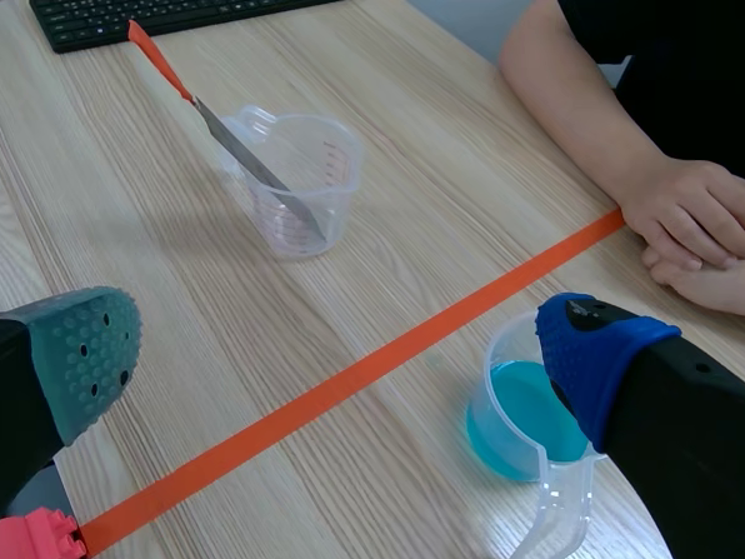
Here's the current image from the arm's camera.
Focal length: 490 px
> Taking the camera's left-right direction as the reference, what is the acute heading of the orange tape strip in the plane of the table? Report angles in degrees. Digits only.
35
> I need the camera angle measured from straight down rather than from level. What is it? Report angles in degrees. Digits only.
37
